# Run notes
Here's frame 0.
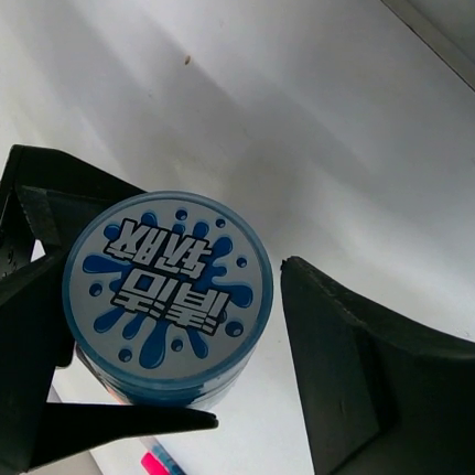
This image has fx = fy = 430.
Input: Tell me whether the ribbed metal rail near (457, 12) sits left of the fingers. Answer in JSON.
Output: {"result": false}
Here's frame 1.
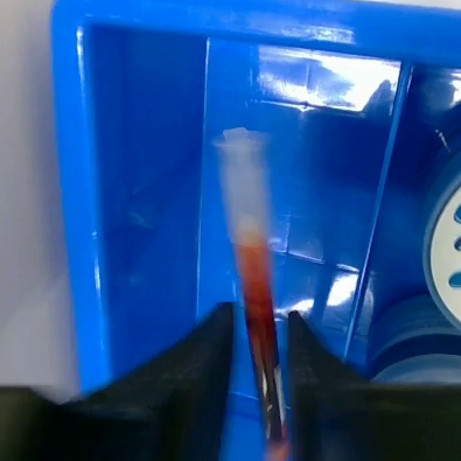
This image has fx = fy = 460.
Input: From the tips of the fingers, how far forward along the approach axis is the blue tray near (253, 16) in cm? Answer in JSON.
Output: {"result_cm": 2.8}
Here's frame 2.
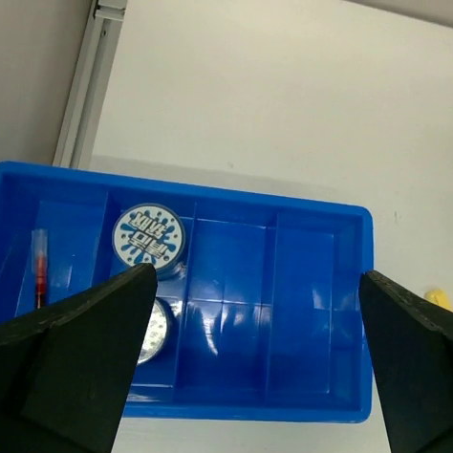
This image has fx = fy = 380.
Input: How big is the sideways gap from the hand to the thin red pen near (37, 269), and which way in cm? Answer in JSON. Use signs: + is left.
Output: {"left_cm": 22.5}
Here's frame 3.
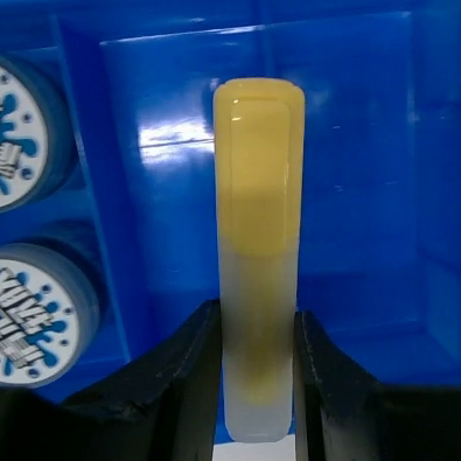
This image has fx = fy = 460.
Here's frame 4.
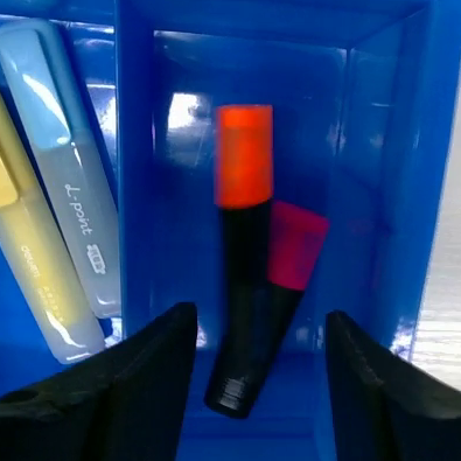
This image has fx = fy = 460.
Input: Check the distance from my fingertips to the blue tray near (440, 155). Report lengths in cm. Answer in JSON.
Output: {"result_cm": 7.3}
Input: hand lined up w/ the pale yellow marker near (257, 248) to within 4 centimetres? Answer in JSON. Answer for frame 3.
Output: {"result": true}
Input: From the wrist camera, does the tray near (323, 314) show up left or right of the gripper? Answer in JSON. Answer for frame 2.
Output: {"result": "right"}
